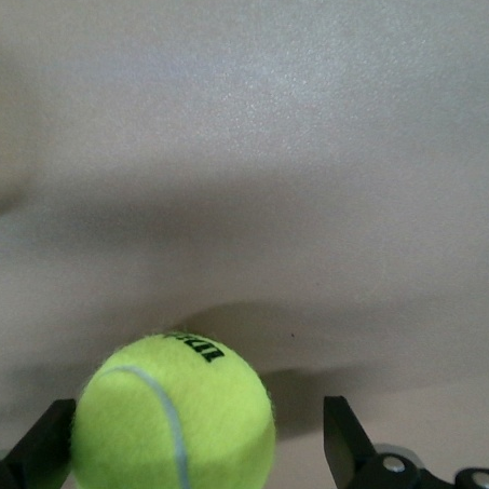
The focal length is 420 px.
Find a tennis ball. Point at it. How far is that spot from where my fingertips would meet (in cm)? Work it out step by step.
Where the fingertips would meet: at (201, 409), depth ≈ 16.4 cm
Tennis ball: at (173, 436), depth ≈ 11.6 cm
Ahead = object depth − fingertip depth = 11.6 − 16.4 = -4.8 cm
Right of the fingertips ≈ -0.5 cm
Down from the fingertips ≈ -1.0 cm
Straight-line distance = √(ahead² + right² + down²) = √((-4.8)² + (-0.5)² + (-1.0)²) = 4.9 cm
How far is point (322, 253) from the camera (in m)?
0.159
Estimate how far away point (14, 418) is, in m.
0.175
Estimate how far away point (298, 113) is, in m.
0.147
